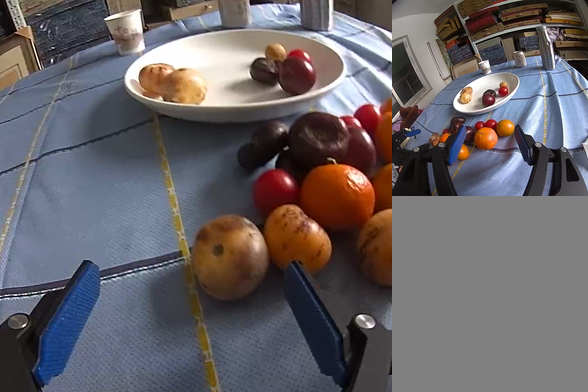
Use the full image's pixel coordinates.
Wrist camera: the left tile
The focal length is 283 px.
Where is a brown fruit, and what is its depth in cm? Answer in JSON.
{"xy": [231, 256], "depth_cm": 13.3}
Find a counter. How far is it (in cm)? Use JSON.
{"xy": [86, 183], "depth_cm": 23.8}
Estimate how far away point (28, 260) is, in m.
0.187
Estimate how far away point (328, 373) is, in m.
0.061
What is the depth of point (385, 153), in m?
0.180
